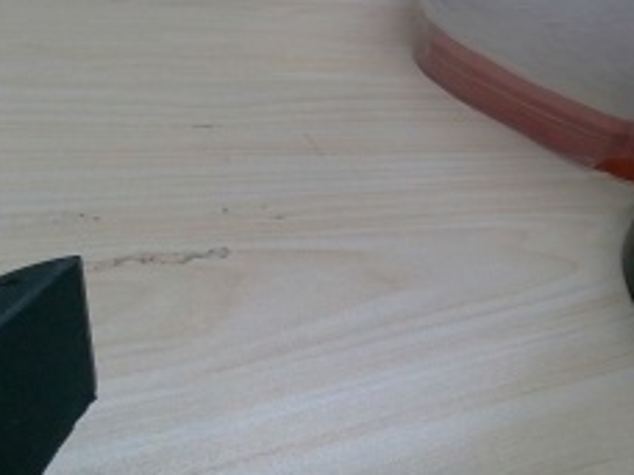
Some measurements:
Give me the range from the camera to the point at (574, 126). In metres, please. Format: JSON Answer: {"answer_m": 0.300}
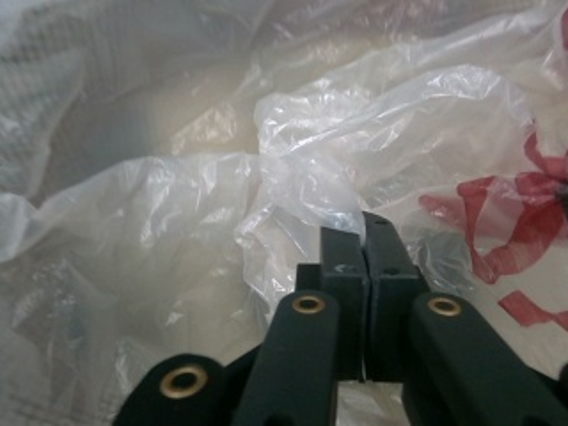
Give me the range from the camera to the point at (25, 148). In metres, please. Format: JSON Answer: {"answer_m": 0.115}
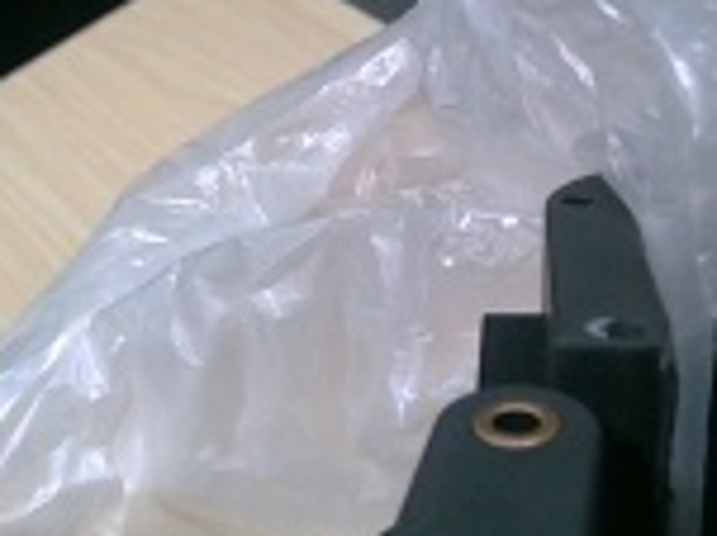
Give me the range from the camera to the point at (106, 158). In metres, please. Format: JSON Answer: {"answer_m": 0.653}
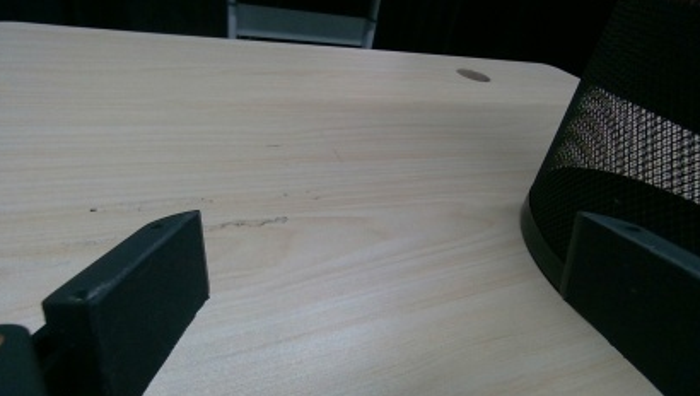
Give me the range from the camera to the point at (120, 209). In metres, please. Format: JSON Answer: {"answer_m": 0.199}
